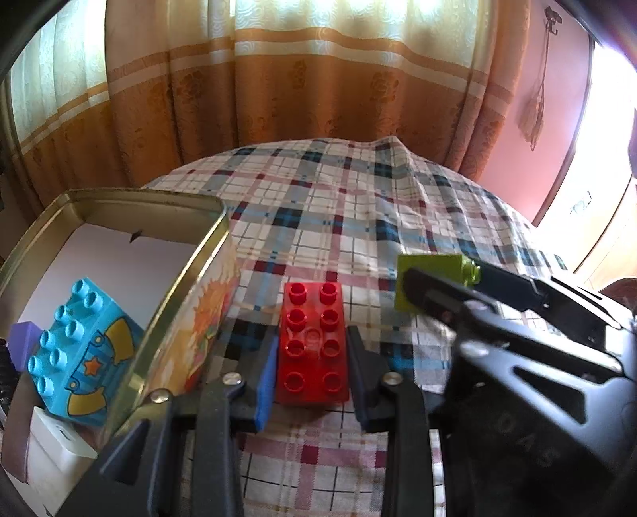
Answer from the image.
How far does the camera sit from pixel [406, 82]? 0.378 m
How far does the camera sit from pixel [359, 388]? 0.077 m
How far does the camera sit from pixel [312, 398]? 0.092 m
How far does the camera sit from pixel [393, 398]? 0.069 m
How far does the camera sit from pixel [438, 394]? 0.070 m
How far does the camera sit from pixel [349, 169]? 0.248 m
